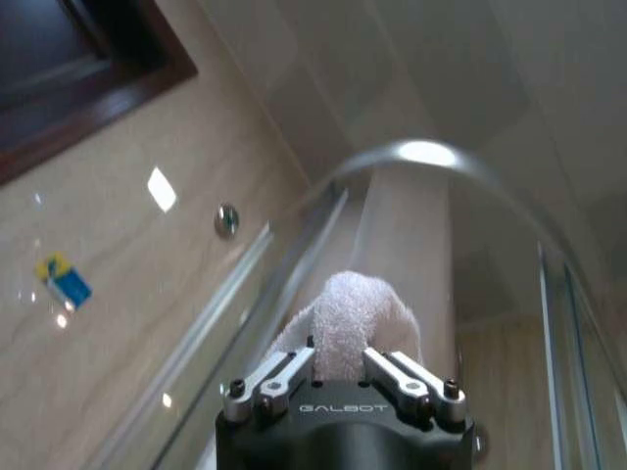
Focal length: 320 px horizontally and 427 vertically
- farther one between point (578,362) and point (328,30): point (328,30)
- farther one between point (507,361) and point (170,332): point (507,361)
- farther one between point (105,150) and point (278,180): point (278,180)
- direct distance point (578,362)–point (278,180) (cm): 110.7
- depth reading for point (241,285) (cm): 109.9
